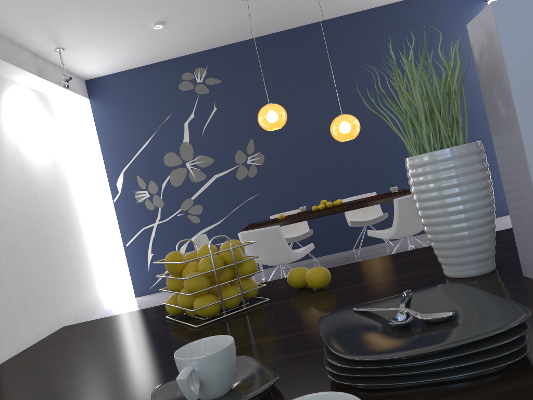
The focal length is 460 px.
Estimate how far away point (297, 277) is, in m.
1.087
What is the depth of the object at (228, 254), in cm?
105.3
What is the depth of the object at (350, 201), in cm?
545.9
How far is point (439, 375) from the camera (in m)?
0.576
